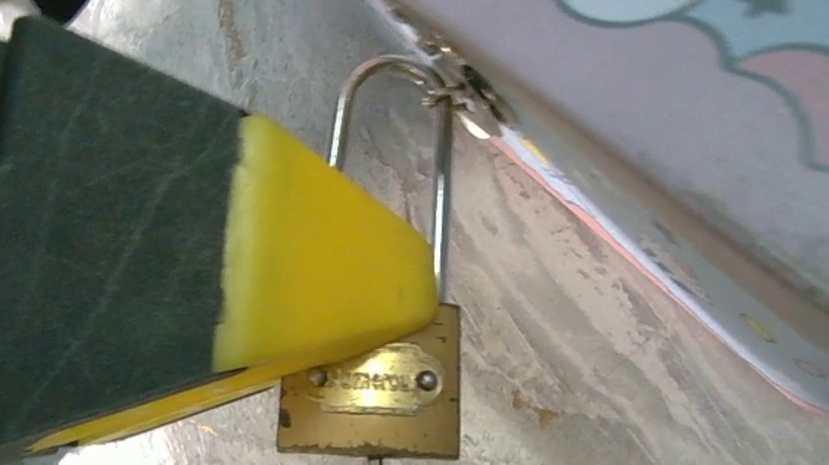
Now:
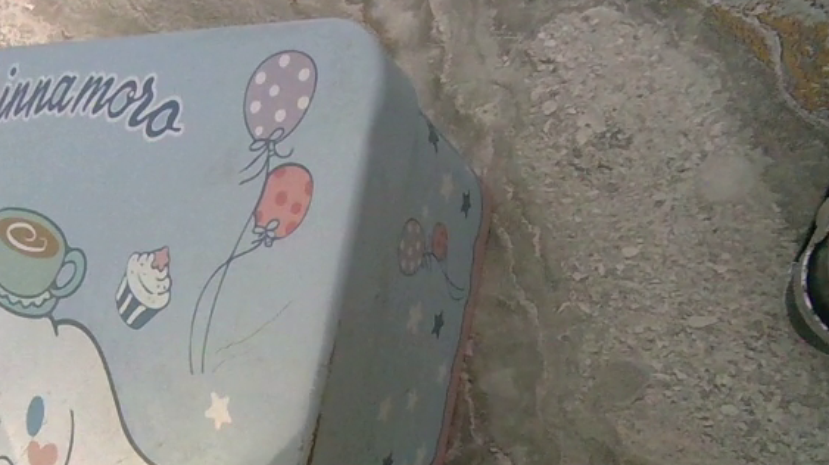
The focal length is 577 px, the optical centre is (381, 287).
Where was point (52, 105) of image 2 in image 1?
out of view
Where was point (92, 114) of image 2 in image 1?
out of view
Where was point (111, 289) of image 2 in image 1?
out of view
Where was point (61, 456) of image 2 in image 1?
out of view
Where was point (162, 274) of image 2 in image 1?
out of view
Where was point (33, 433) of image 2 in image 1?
out of view
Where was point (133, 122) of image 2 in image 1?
out of view
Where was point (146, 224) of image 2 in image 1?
out of view
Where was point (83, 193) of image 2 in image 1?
out of view
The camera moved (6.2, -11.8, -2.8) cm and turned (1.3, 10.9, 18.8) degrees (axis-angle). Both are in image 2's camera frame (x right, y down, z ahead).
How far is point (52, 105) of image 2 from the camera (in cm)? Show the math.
In image 1: out of view, so can't triangulate
Estimated depth ≈ 13.5 cm
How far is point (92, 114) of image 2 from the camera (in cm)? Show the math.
In image 1: out of view, so can't triangulate
Estimated depth ≈ 12.8 cm
